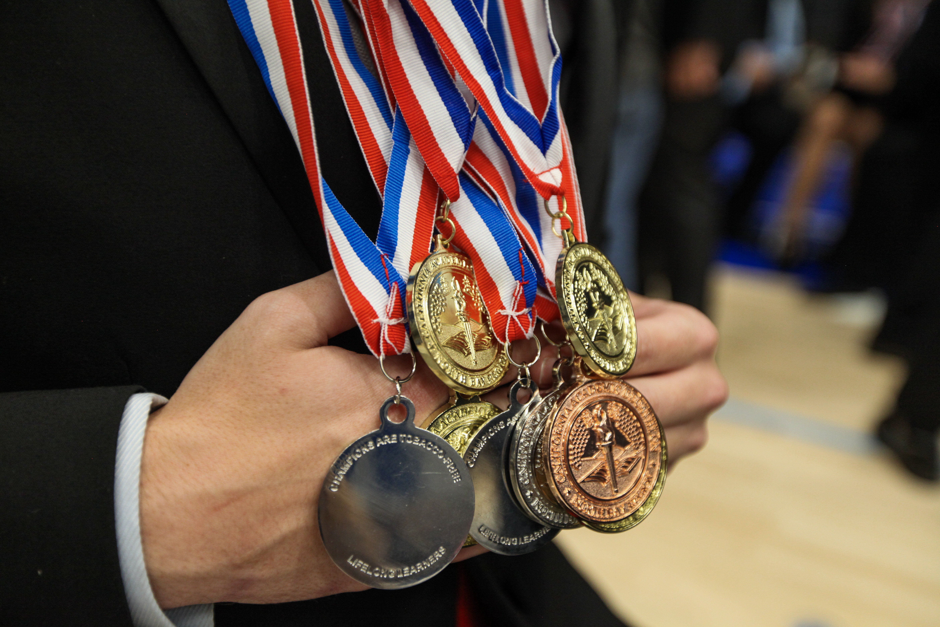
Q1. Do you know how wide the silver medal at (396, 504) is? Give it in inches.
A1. roughly 1.9in

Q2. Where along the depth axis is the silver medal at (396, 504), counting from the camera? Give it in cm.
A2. roughly 25.8cm

